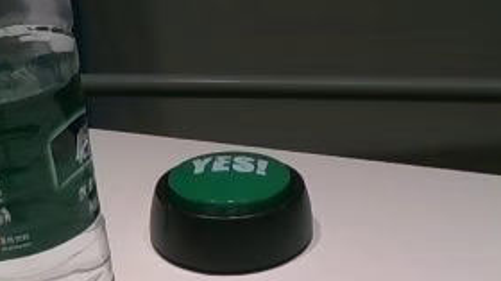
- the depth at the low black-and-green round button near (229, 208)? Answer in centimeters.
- Roughly 34.3 cm.
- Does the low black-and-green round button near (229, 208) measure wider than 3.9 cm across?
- Yes.
